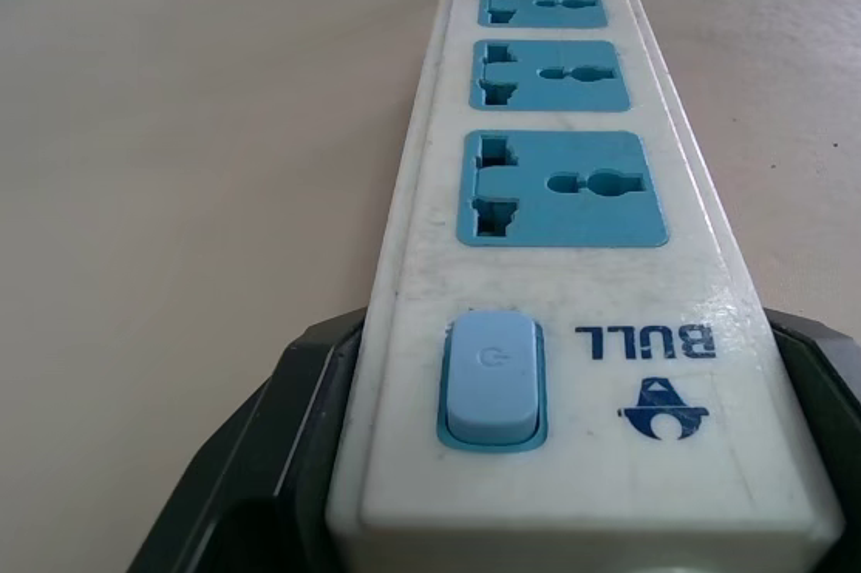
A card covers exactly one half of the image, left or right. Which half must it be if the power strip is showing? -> Left.
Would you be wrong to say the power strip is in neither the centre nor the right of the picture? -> Yes.
